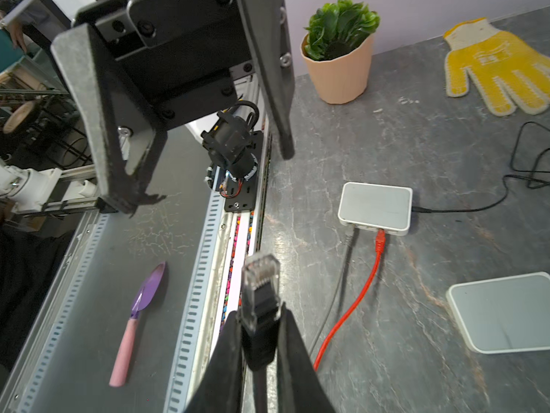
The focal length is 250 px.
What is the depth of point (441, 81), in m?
0.49
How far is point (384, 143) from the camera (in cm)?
47.2
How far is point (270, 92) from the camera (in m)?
0.09
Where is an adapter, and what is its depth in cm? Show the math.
Position in the image: (374, 206)
Opposite edges: (372, 229), (377, 184)
Size in pixels = sqrt((377 - 372)^2 + (229 - 184)^2) = 45 px
Physical size: about 7.2 cm
Depth = focal length * physical size / size in pixels = 250 * 7.2 / 45 = 40.0 cm
